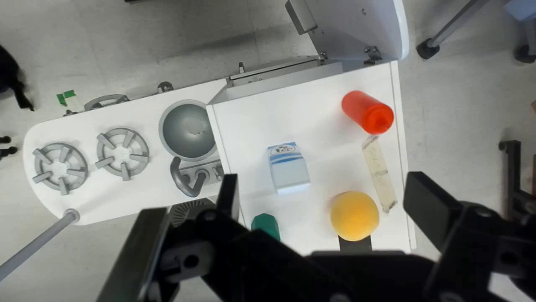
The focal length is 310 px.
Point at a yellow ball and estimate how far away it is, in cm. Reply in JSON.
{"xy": [354, 209], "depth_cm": 39.7}
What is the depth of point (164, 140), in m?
0.806
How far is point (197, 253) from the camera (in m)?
0.115
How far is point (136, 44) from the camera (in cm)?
115.7
